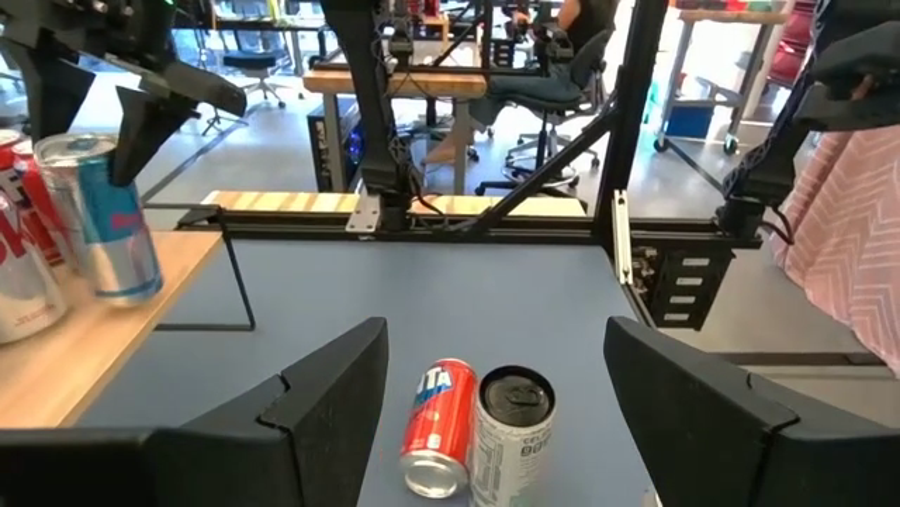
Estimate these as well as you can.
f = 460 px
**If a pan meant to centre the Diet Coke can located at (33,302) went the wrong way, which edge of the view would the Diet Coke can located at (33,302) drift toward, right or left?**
left

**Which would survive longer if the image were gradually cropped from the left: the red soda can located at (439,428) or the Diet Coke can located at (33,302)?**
the red soda can

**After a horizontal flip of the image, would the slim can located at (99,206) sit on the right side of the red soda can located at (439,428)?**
yes

